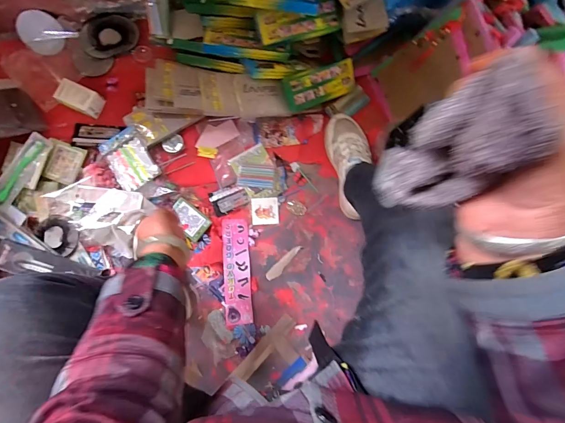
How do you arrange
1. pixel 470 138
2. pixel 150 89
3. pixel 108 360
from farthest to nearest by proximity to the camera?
pixel 150 89, pixel 108 360, pixel 470 138

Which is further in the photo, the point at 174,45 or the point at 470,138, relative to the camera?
the point at 174,45

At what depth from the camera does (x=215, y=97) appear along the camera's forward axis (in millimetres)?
667

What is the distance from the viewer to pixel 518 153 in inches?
6.57

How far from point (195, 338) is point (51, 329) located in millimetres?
438

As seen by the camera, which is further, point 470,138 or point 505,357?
point 505,357

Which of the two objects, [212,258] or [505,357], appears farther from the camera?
[212,258]

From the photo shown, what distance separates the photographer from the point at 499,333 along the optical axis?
0.225m

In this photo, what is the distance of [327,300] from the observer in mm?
737

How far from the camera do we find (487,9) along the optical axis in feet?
1.979

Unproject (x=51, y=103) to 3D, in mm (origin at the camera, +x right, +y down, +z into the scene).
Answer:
(-565, -265, 741)

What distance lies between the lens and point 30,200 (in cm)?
68.3

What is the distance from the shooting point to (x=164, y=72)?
0.667 meters

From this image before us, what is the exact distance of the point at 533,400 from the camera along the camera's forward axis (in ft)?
0.716

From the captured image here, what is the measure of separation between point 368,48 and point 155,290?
75.8 cm

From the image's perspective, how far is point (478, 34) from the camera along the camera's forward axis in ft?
1.929

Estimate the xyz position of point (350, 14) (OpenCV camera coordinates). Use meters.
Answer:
(0.141, -0.414, 0.673)

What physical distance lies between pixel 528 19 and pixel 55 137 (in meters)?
1.020

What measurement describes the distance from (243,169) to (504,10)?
1.882 ft

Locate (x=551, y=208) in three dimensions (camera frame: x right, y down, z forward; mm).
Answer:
(149, -1, 184)

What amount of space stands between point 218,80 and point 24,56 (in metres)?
0.479

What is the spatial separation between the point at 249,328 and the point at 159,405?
0.451 metres

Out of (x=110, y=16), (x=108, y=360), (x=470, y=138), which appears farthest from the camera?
(x=110, y=16)
